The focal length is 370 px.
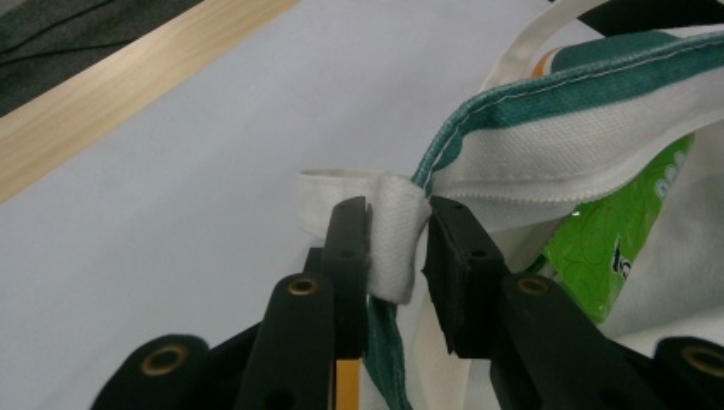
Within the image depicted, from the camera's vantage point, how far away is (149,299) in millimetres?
217

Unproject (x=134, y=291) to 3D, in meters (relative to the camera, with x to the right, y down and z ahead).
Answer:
(-0.135, 0.051, 0.218)

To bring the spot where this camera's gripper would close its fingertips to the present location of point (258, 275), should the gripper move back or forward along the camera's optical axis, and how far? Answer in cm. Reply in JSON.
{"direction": "forward", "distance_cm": 11.7}

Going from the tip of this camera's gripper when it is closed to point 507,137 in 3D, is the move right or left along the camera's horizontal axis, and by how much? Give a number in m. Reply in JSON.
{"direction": "right", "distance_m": 0.032}

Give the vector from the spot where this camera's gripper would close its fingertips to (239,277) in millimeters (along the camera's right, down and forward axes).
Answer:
(-85, 37, 115)

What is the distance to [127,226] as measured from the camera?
232 millimetres

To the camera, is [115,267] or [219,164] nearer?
[115,267]

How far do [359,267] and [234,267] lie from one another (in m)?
0.174

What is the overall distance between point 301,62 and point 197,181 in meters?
0.129

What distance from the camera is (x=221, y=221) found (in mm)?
241

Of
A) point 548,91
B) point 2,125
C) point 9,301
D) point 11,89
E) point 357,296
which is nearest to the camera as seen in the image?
point 357,296

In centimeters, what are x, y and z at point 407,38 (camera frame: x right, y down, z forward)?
(3.9, -14.6, 32.4)

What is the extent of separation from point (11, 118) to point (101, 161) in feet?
0.289

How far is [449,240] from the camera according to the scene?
0.084 metres

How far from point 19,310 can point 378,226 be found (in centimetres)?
23.3

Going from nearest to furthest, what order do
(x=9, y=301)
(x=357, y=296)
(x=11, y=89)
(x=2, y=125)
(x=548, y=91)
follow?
(x=357, y=296), (x=548, y=91), (x=9, y=301), (x=2, y=125), (x=11, y=89)

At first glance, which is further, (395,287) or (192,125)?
(192,125)

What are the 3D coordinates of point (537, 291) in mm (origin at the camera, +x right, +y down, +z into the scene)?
(32, 16, 67)

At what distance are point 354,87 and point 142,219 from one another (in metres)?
0.179

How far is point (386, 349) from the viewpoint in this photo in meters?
0.091

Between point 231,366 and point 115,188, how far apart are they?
23.0cm

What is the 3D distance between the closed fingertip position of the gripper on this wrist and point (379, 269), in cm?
2.5

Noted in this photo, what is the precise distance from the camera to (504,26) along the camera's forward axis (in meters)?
0.344

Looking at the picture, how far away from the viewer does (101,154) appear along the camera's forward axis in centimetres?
25.0

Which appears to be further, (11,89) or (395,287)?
(11,89)

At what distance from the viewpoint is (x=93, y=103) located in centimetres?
27.9

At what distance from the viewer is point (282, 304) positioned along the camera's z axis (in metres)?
0.065
